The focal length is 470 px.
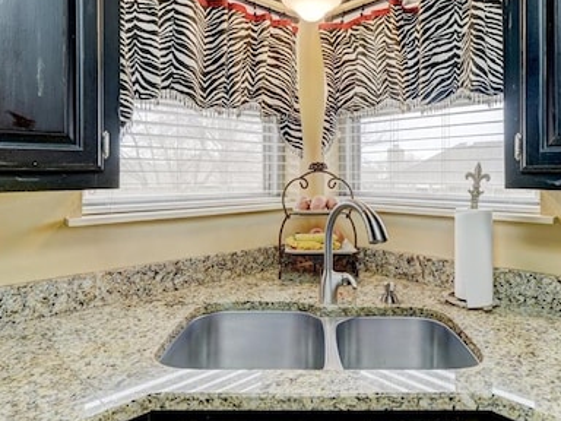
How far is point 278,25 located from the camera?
196 cm

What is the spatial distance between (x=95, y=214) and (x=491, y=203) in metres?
1.33

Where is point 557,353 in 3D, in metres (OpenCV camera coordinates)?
(0.66, 0.34, 1.10)

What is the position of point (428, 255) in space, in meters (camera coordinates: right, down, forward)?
(0.57, 0.17, 1.79)

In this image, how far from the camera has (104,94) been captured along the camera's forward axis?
4.02 ft

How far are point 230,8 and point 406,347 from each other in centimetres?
139

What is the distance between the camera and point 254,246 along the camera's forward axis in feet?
6.60

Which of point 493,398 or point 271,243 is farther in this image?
point 271,243

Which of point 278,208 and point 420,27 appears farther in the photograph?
point 278,208

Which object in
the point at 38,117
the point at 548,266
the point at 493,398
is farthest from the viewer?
the point at 548,266

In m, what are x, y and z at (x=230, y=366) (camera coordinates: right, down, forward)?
(-0.16, 0.49, 1.58)

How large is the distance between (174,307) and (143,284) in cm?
19

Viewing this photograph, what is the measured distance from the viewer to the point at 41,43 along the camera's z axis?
110cm

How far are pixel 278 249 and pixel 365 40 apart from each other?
3.10ft

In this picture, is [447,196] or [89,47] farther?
[447,196]

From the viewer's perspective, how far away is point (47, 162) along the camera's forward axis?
1.13 m

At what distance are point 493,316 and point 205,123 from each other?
124cm

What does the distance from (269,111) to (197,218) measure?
21.2 inches

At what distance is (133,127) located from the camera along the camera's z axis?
5.56ft

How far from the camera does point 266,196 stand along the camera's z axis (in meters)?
2.11

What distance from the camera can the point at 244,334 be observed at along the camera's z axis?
1.61 meters

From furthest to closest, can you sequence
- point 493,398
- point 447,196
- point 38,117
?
point 447,196, point 38,117, point 493,398

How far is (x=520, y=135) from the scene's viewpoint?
46.5 inches
